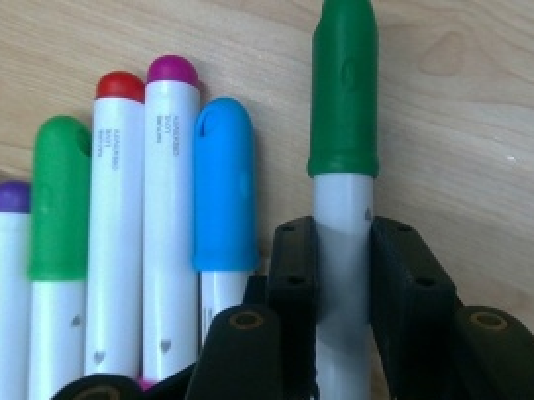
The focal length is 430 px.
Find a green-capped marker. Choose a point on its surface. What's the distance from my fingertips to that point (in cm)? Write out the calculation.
Where the fingertips would meet: at (333, 259), depth ≈ 11.2 cm
Green-capped marker: at (340, 148), depth ≈ 9.1 cm
Ahead = object depth − fingertip depth = 9.1 − 11.2 = -2.1 cm
Right of the fingertips ≈ 0.0 cm
Down from the fingertips ≈ -2.5 cm
Total distance = √(ahead² + right² + down²) = √((-2.1)² + 0.0² + (-2.5)²) = 3.3 cm
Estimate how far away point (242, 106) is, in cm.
11.6
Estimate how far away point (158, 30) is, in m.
0.133
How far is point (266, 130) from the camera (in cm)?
12.8
